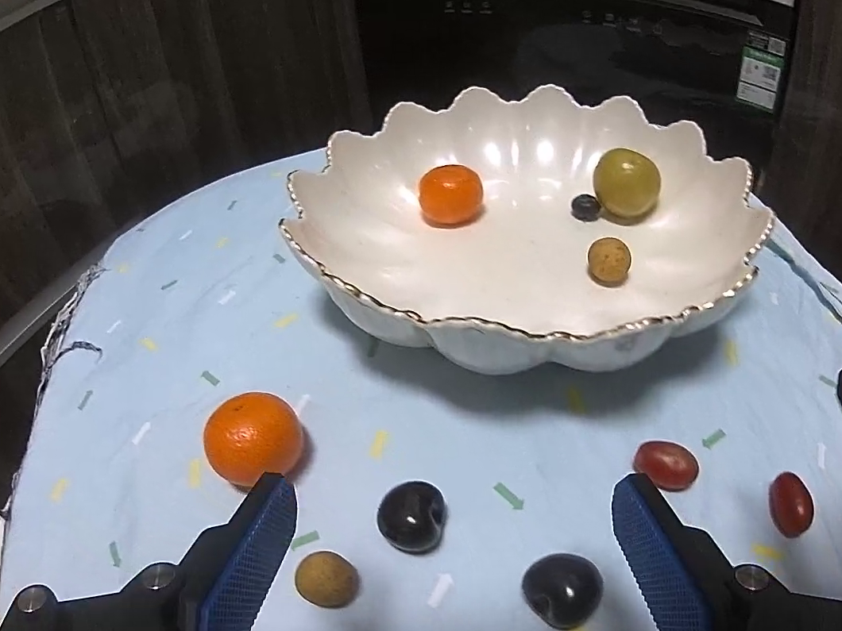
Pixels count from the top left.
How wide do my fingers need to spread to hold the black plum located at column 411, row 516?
26 mm
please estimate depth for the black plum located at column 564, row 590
151 mm
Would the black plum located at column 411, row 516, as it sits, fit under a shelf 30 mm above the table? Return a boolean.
true
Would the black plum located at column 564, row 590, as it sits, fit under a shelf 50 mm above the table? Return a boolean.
true
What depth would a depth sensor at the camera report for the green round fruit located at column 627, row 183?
293 mm
